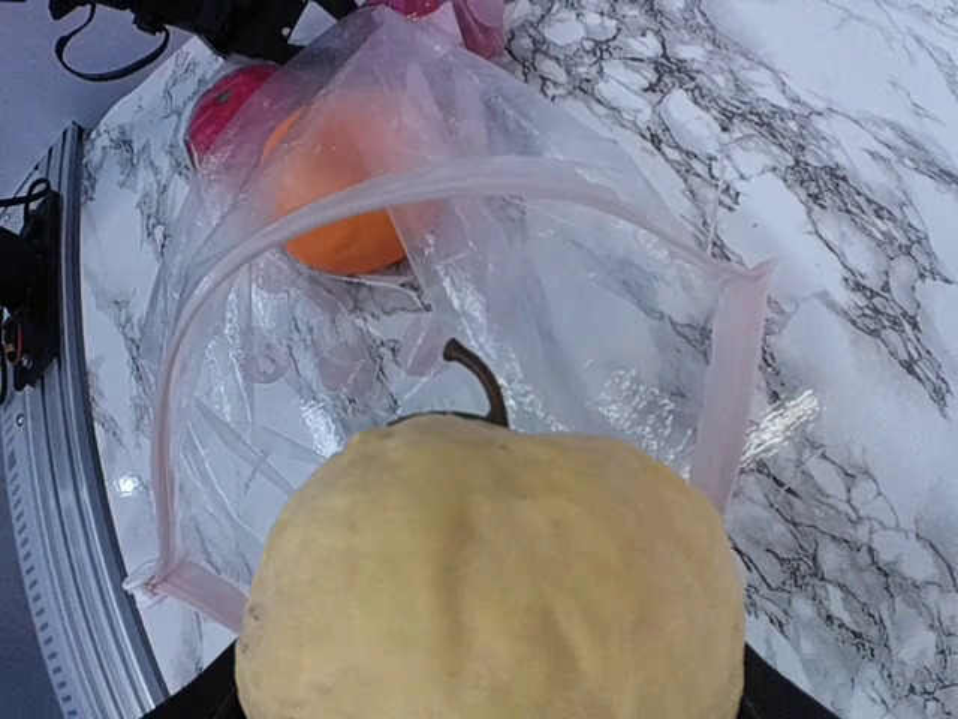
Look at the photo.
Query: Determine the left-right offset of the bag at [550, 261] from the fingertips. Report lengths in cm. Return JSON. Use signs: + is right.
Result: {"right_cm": 3.3}
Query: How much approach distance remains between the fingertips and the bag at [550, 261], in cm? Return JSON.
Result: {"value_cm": 13.7}
